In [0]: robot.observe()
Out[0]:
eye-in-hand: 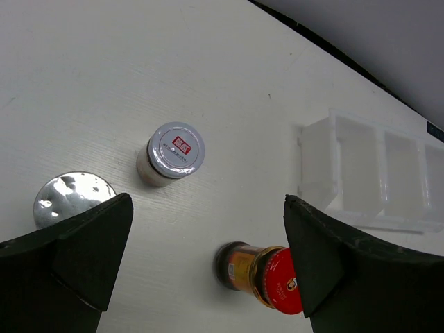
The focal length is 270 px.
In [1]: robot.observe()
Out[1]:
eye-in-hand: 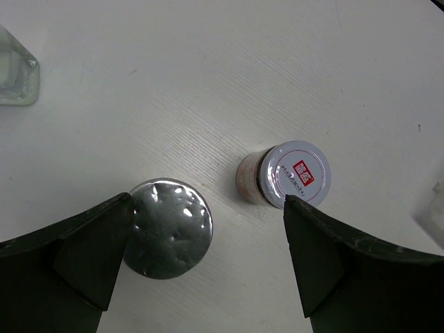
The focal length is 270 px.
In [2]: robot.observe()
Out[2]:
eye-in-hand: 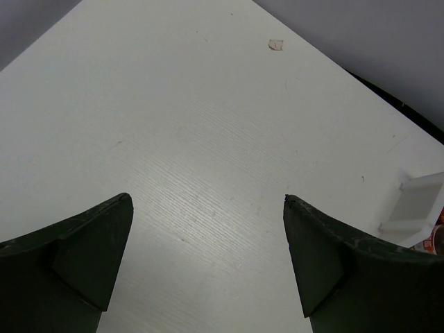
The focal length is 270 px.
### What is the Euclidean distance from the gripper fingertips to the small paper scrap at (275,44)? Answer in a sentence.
The separation between the fingertips and the small paper scrap at (275,44) measures 0.399 metres.

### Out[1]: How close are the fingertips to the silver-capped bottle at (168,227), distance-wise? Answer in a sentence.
Distance from the claw tips to the silver-capped bottle at (168,227) is estimated at 0.028 metres.

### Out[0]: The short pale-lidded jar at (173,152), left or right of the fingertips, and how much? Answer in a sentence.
The side-to-side move that centers the gripper on the short pale-lidded jar at (173,152) is 0.041 metres to the left.

